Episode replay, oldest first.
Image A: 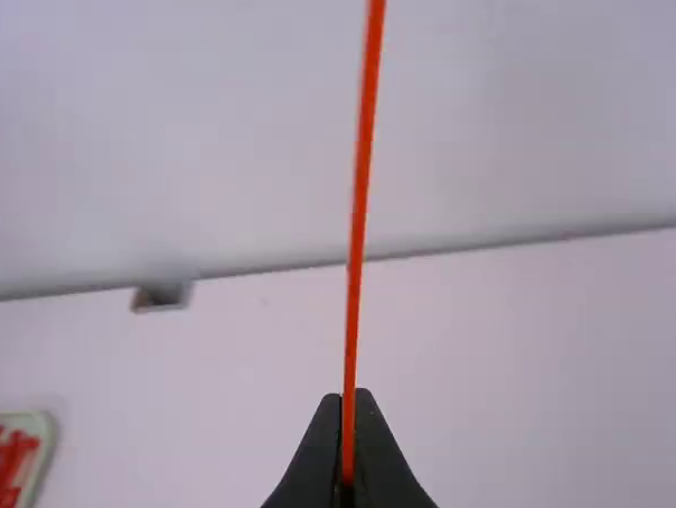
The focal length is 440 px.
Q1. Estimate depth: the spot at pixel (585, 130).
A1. 31 centimetres

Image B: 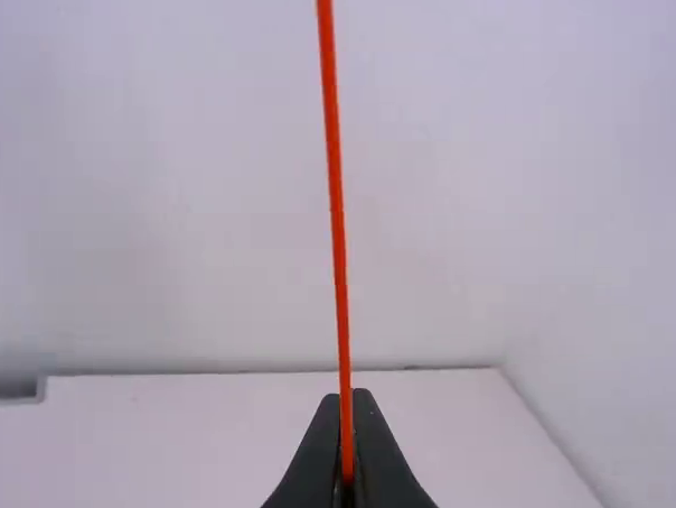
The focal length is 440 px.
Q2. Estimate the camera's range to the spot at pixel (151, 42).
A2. 33 centimetres

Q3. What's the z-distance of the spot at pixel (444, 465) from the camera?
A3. 61 centimetres

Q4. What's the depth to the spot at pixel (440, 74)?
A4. 44 centimetres

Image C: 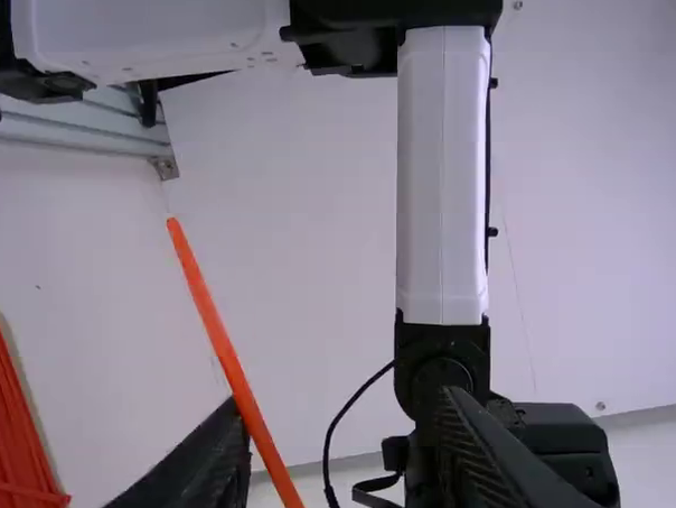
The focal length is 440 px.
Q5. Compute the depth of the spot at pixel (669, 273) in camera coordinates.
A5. 77 centimetres

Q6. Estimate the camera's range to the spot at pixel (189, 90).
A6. 81 centimetres

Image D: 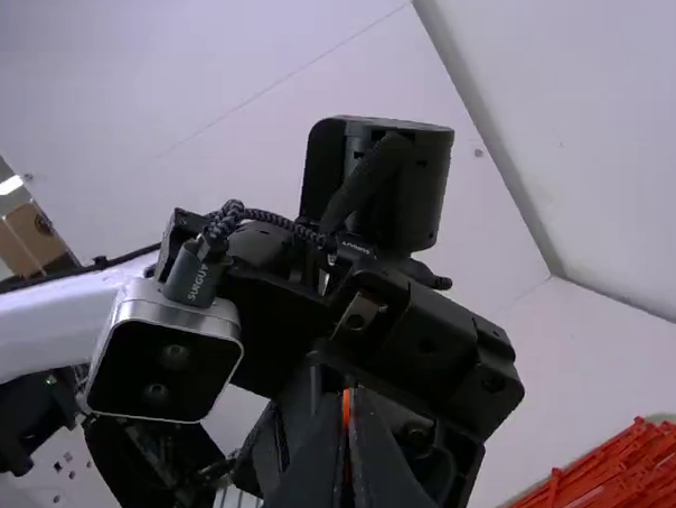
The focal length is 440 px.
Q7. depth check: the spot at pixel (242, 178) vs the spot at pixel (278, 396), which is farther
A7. the spot at pixel (242, 178)

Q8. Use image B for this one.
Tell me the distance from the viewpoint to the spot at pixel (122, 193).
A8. 39 centimetres

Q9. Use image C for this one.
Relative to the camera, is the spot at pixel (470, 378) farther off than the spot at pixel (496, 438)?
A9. yep

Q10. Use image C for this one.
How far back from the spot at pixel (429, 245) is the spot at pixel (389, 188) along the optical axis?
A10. 54 centimetres

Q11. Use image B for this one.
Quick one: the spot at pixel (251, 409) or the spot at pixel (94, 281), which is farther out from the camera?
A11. the spot at pixel (251, 409)

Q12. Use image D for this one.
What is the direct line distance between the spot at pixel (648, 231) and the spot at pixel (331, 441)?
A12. 70 centimetres

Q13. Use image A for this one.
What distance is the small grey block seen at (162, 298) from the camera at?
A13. 46 centimetres

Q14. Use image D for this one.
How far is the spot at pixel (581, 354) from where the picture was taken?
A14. 67 centimetres

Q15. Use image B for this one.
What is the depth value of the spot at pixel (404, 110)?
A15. 45 centimetres

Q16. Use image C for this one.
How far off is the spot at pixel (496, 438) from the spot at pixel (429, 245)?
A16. 20 centimetres

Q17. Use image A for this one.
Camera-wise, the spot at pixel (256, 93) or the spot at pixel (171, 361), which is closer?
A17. the spot at pixel (256, 93)

